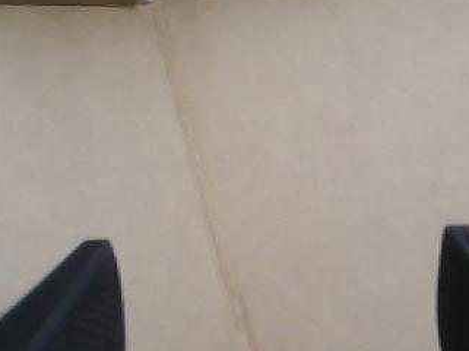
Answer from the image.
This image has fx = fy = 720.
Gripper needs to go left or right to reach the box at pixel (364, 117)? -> right
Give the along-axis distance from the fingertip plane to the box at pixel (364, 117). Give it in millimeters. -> 234 millimeters
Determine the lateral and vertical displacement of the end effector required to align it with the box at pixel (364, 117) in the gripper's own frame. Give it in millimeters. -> right by 48 millimeters, down by 67 millimeters
